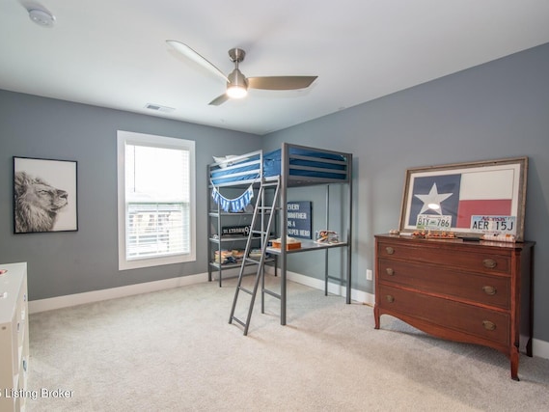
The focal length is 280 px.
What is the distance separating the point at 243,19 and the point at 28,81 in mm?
2530

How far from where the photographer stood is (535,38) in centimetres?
221

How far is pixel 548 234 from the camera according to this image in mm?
2285

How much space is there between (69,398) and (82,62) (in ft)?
8.82

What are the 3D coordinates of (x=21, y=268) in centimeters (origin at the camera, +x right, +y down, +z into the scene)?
(-199, 49, 220)

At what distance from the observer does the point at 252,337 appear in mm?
2671

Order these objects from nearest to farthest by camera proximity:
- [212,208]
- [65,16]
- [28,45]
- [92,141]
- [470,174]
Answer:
[65,16] < [28,45] < [470,174] < [92,141] < [212,208]

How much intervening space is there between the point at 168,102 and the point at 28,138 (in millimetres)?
1621

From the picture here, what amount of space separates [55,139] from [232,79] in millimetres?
2616

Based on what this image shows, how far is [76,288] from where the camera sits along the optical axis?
353 cm

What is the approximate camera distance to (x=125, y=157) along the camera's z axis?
3882mm

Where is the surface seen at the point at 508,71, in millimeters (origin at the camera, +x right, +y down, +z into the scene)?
(2071, -1184, 2482)

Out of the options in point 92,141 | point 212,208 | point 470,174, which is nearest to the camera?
point 470,174

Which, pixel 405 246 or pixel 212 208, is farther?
pixel 212 208

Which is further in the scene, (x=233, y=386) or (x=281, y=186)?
(x=281, y=186)

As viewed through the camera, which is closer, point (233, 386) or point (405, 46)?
point (233, 386)

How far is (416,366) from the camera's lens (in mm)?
2193

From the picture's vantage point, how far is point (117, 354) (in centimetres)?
238

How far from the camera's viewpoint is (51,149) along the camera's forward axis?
337 centimetres

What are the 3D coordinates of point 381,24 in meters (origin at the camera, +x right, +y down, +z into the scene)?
(0.77, -1.31, 2.02)

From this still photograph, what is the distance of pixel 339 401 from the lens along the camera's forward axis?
179 cm

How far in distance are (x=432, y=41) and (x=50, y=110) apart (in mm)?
4108

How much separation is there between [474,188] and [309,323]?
209 cm
